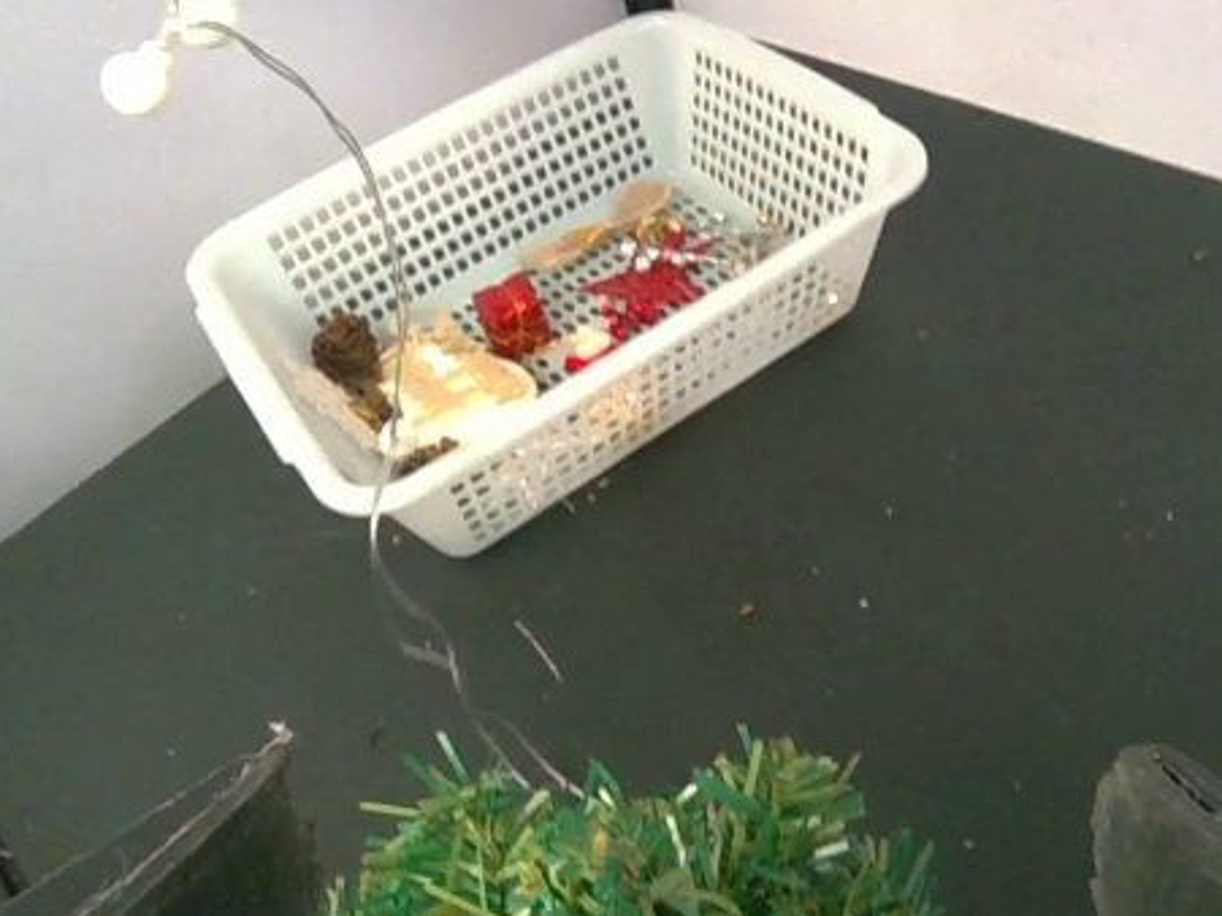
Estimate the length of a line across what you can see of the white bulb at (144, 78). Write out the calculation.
Actual span ≈ 4.2 cm
Opposite edges: (103, 95), (171, 67)
Apparent span = √((171 − 103)² + (95 − 67)²) = 74 px
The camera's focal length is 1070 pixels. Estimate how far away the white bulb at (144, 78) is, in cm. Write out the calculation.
Distance from the camera = focal length × actual span / apparent span = 1070 × 4.2 / 74 = 60.7 cm
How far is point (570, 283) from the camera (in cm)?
66.9
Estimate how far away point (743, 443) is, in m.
0.573
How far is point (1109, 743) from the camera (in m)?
0.432
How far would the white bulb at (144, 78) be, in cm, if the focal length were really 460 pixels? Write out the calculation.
Distance from the camera = focal length × actual span / apparent span = 460 × 4.2 / 74 = 26.1 cm
